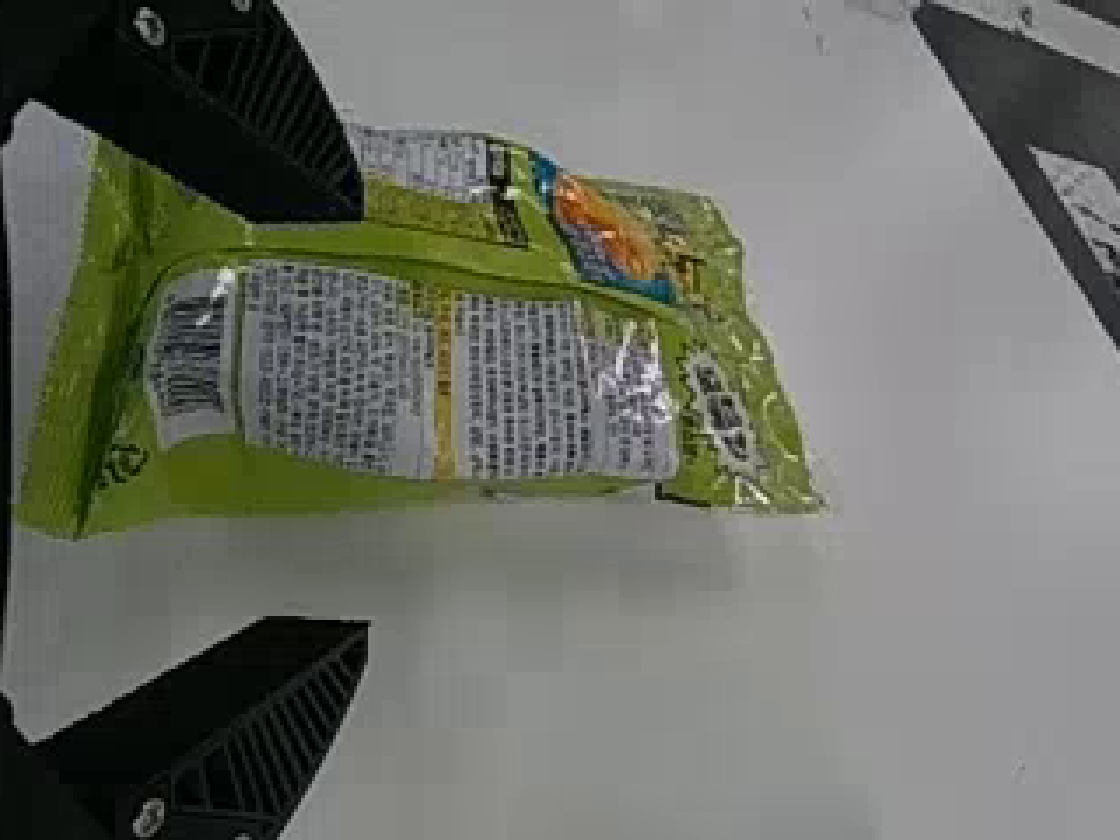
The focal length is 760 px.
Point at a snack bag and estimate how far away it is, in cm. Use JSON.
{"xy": [495, 341], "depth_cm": 23.7}
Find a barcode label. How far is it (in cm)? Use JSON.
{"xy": [187, 365], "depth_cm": 19.2}
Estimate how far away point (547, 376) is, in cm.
23.8
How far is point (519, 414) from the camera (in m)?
0.231
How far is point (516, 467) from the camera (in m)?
0.228
